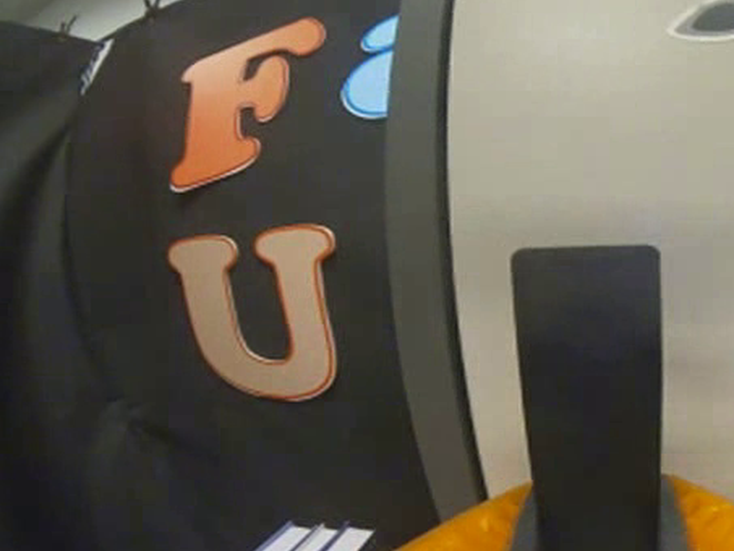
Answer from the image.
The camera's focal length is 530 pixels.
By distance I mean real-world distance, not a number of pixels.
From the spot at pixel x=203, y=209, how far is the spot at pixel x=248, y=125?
17.8 cm.
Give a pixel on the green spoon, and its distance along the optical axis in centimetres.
I can't spot any green spoon.
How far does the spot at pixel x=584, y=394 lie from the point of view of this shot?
11.1 cm.
